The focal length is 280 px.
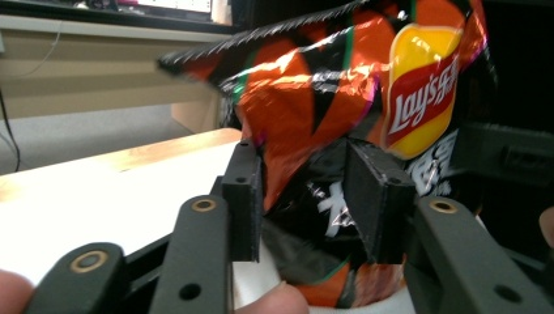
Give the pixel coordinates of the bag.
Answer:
(366, 92)

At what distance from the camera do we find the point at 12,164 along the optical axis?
124.2 cm

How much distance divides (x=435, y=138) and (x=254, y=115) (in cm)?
10.8

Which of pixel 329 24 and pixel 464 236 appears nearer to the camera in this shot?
pixel 464 236

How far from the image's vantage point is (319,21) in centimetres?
11.0

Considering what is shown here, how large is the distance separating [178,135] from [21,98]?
97.2cm

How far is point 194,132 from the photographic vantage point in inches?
83.80

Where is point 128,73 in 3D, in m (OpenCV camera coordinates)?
(-0.747, -0.419, 1.420)

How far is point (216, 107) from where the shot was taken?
1884 mm

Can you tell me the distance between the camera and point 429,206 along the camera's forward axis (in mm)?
73

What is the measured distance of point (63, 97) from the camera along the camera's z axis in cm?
125.0

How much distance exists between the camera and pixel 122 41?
133.5cm

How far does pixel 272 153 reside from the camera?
0.350 feet

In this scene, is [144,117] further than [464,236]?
Yes

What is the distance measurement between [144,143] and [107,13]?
3.419ft

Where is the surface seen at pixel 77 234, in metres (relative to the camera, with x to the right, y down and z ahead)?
(-0.191, 0.074, 0.269)

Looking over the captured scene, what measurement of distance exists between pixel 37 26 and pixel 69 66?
0.176 metres

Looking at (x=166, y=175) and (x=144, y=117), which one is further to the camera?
(x=144, y=117)
